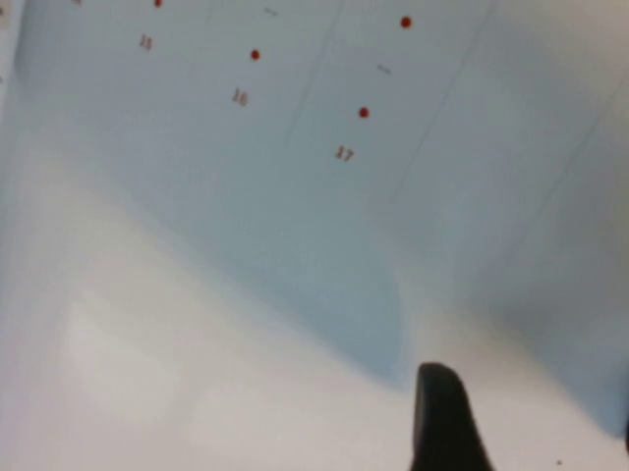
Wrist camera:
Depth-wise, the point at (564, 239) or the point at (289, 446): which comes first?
the point at (564, 239)
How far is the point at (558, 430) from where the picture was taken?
13.4 centimeters
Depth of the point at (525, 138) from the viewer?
12.5 centimeters
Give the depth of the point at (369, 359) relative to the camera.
14.8 centimeters
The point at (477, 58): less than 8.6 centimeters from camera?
nope
